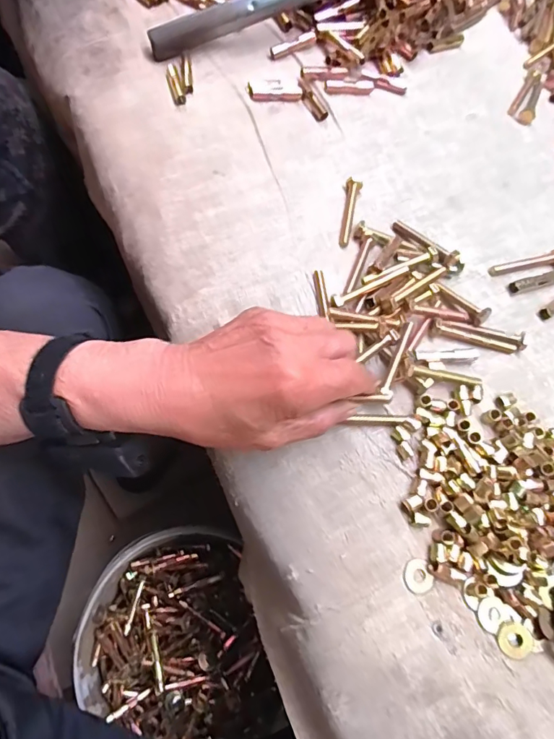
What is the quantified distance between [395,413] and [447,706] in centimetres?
18.4

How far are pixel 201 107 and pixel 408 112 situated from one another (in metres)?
0.203

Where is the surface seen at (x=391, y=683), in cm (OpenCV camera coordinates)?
(6.8, 18.9, 26.8)

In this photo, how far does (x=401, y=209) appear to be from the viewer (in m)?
0.428

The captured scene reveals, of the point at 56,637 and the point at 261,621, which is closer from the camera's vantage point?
the point at 261,621

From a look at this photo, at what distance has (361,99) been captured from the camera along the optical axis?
0.473 m

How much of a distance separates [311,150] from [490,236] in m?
0.179

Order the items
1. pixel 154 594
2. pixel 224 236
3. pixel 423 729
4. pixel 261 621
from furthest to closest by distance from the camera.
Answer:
1. pixel 154 594
2. pixel 224 236
3. pixel 261 621
4. pixel 423 729

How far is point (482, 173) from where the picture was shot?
17.98 inches

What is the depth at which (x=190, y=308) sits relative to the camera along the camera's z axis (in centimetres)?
35.8

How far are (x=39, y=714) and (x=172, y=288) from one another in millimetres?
369

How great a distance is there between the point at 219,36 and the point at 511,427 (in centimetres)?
45.3

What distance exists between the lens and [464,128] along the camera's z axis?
1.555ft

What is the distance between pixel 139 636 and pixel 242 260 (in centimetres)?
46.9

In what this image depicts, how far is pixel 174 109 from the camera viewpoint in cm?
43.6

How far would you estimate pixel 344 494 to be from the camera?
31.2cm

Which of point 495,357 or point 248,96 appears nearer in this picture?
point 495,357

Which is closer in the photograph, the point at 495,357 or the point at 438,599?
the point at 438,599

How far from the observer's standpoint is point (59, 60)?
459 mm

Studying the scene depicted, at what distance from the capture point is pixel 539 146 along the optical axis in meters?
0.483

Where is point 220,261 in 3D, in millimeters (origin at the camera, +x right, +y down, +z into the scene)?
(-47, -87, 374)

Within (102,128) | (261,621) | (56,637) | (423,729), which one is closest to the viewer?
(423,729)

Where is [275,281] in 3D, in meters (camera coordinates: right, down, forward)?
(-0.003, -0.070, 0.373)
